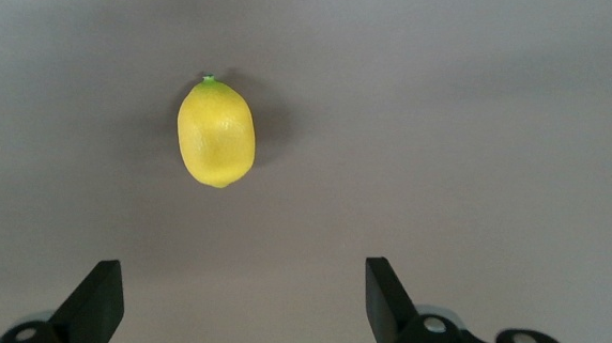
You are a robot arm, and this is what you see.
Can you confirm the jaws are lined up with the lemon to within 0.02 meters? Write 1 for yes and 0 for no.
0
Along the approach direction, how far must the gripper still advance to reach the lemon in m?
~0.155 meters
